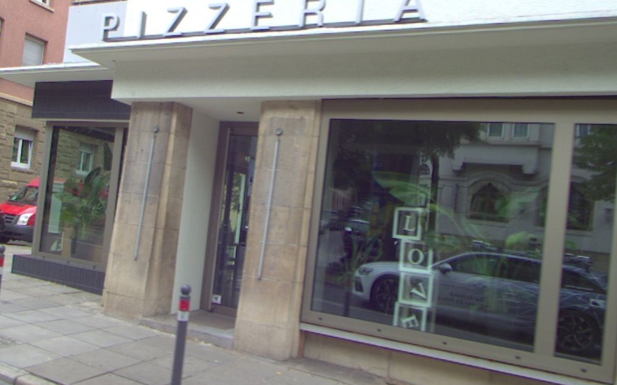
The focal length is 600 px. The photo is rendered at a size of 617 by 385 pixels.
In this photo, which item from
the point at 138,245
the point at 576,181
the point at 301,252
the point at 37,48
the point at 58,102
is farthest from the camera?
the point at 37,48

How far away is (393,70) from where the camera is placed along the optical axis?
6.02 m

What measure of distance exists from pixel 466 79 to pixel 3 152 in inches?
849

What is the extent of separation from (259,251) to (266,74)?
1.83 m

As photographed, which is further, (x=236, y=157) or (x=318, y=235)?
(x=236, y=157)

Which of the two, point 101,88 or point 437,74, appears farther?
point 101,88

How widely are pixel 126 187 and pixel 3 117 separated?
728 inches

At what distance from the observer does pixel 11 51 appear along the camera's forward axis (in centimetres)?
2265

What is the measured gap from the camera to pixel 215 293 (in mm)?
7967

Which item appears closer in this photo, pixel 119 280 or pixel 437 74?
pixel 437 74

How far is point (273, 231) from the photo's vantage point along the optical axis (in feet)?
20.9

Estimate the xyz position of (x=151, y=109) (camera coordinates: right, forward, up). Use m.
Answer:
(-1.92, 7.14, 0.99)

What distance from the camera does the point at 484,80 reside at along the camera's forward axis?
574 cm

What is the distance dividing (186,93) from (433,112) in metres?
2.72

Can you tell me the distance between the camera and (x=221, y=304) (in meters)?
7.72

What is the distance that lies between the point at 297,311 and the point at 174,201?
6.67ft

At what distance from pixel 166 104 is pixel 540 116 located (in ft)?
13.0

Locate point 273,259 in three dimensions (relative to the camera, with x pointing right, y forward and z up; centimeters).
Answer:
(-38, 630, -68)

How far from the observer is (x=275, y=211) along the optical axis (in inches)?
251

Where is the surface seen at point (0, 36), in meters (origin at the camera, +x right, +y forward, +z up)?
(-11.93, 21.80, 5.89)

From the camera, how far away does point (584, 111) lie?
18.4ft

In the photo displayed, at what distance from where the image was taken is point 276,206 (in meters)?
6.37

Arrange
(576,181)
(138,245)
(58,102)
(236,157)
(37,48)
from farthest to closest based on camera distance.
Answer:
(37,48) → (58,102) → (236,157) → (138,245) → (576,181)
